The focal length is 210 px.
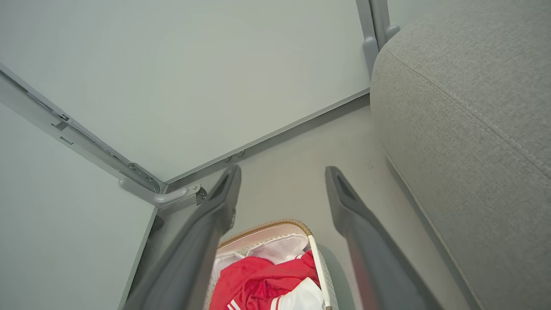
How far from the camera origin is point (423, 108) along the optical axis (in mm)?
269

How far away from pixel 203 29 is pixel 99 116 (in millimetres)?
497

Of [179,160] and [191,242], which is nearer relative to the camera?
[191,242]

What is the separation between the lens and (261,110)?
2.458 feet

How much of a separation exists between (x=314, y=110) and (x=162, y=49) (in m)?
0.507

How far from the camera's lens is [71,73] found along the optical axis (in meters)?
0.610

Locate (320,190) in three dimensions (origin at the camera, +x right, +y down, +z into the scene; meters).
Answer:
(0.134, 0.063, 0.641)

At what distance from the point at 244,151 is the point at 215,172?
168 millimetres

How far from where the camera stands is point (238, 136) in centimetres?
82.1

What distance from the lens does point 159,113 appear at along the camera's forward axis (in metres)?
0.732

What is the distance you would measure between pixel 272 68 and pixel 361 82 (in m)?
0.297

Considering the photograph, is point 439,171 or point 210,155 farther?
point 210,155

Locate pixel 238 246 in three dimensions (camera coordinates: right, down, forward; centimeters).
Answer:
(-8.8, 18.1, 49.8)

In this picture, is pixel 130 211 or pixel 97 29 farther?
pixel 130 211

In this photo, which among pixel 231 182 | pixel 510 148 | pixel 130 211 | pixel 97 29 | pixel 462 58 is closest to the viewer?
pixel 231 182

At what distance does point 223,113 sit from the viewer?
0.746 m

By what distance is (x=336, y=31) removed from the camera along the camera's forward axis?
1.922 feet

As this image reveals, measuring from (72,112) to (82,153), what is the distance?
0.513 feet

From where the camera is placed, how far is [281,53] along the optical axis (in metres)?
0.620

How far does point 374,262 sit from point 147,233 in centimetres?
92.9

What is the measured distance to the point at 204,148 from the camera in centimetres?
85.6

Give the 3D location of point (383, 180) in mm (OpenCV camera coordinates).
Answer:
(287, 30, 563)

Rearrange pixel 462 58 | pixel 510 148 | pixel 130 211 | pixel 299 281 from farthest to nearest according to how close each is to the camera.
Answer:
pixel 130 211
pixel 299 281
pixel 462 58
pixel 510 148
